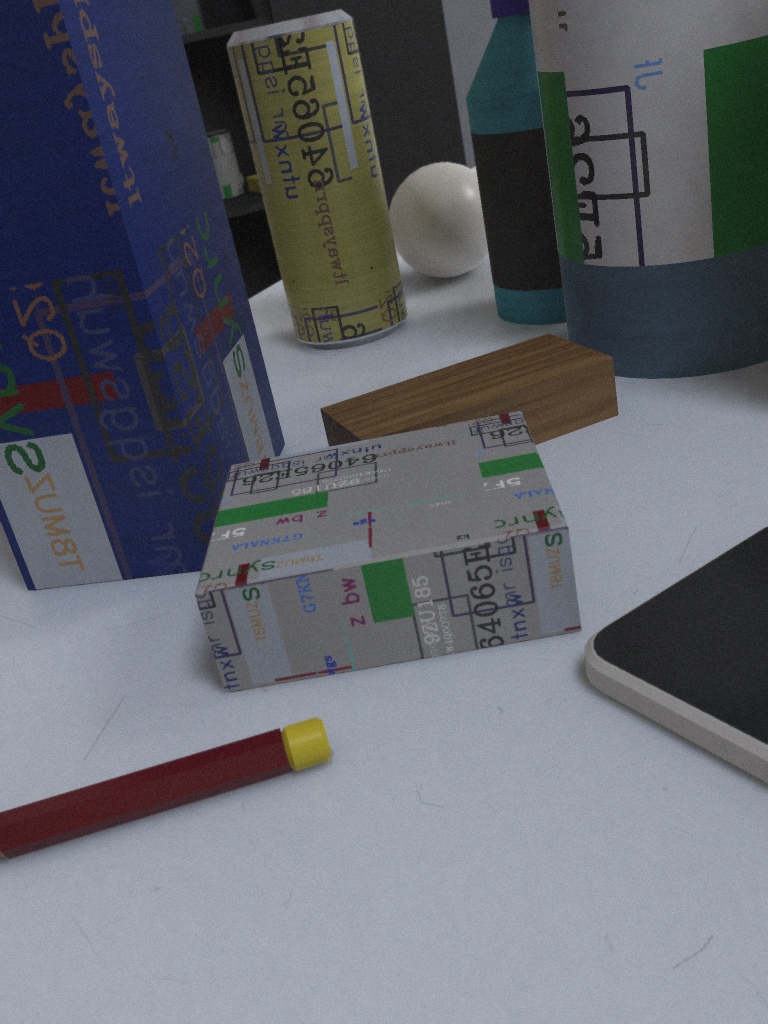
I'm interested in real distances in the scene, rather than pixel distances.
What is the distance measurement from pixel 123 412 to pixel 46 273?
0.04 metres

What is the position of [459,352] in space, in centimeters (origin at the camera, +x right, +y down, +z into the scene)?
(3.1, -6.6, 42.9)

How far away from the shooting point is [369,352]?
17.83 inches

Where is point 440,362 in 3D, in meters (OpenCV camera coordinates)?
(0.023, -0.061, 0.422)

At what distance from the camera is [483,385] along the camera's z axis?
1.085ft

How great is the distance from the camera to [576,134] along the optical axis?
1.116 feet

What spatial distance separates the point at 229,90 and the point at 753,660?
206.5cm

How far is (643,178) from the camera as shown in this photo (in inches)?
13.05

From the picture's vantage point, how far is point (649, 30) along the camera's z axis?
1.019ft

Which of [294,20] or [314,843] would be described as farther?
[294,20]

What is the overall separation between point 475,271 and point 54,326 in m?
0.32

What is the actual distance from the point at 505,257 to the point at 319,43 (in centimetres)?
11.2

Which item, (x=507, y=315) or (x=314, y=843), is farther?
(x=507, y=315)

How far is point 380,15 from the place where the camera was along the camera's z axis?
181.3 cm

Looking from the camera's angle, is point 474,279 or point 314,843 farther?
point 474,279

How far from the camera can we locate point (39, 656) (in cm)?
27.2

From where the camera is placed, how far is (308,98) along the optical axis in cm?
41.5
